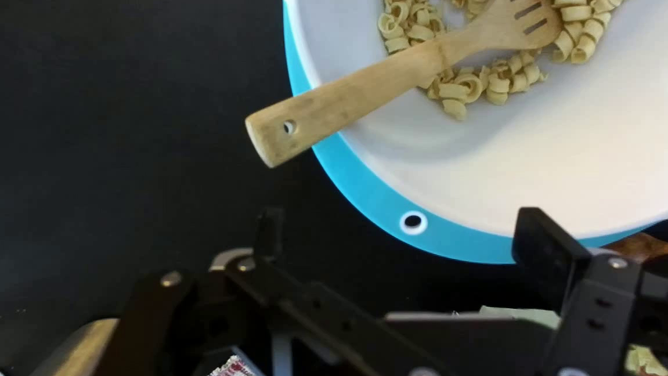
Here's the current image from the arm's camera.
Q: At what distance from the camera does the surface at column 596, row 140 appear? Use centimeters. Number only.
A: 30
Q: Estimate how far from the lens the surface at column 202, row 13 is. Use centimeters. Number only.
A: 36
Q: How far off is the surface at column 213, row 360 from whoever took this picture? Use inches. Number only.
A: 17
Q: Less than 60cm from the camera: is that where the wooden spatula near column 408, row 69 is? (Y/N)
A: Y.
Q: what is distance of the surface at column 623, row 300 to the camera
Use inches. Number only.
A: 4
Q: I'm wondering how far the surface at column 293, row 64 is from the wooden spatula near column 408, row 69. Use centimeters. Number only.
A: 7
